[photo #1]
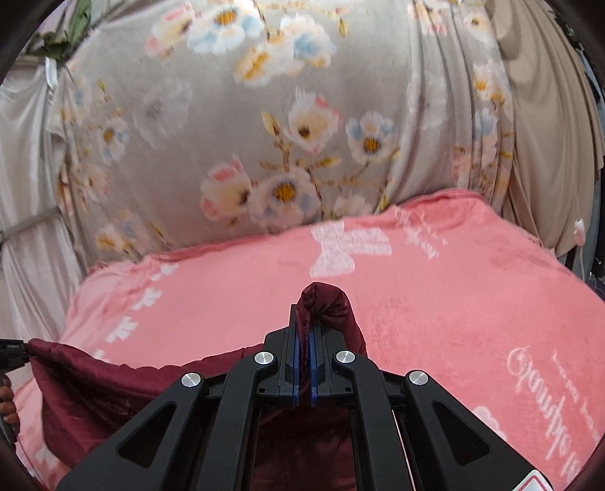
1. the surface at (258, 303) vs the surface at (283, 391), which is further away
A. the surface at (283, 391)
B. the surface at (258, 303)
B.
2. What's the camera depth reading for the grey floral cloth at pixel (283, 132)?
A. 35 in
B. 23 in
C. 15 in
B.
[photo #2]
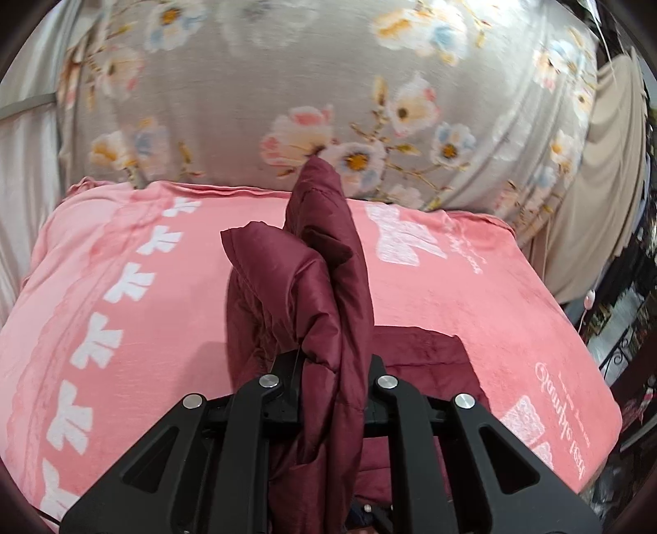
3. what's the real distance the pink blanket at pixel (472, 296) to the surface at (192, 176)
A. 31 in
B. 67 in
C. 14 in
A.
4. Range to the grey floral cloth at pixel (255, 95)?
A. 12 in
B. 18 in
B.
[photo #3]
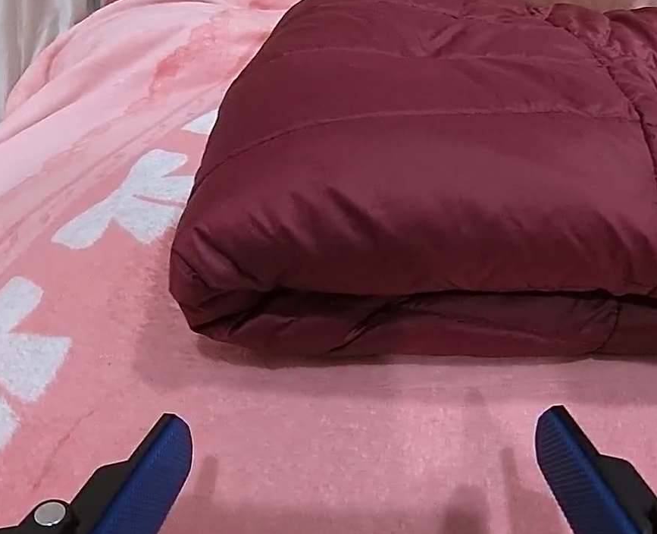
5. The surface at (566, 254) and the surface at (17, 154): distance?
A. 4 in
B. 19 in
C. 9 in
B.
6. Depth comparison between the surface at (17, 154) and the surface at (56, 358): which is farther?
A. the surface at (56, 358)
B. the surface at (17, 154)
B.
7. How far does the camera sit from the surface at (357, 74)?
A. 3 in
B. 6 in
B.
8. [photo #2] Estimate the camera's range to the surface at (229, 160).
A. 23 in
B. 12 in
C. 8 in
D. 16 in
A.
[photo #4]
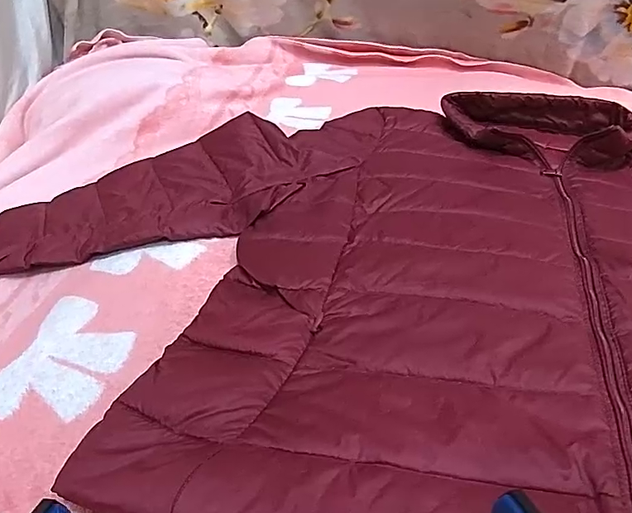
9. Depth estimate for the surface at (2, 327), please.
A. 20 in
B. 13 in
B.
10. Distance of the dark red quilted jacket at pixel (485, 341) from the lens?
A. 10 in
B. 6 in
A.
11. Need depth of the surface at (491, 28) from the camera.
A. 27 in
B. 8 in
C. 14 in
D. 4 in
A.
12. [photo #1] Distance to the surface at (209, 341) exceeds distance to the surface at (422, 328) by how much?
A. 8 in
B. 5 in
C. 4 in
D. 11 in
C.
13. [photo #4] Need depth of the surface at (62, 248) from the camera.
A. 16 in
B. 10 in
A.
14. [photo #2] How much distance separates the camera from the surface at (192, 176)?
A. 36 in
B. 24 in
B.
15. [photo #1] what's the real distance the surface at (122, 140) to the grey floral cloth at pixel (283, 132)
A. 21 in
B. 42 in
A.
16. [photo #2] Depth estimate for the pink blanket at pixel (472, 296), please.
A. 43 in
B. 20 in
B.
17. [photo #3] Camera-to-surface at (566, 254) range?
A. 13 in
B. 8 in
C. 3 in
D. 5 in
D.
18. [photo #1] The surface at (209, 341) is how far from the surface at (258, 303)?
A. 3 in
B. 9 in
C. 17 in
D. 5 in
D.
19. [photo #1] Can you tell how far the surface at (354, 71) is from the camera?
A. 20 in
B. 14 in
A.
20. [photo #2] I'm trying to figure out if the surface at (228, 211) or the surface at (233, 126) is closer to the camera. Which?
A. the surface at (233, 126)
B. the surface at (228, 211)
A.
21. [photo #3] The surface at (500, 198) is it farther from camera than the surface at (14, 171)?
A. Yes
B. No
B.
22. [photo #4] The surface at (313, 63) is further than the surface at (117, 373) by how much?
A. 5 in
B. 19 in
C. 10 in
B.
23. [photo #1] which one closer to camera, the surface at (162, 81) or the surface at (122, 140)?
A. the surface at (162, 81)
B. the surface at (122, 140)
A.
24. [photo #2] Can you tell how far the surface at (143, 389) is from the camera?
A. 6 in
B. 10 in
B.
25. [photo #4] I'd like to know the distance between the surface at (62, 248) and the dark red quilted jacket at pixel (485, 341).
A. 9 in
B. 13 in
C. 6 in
B.
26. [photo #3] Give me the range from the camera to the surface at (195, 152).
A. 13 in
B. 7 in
A.
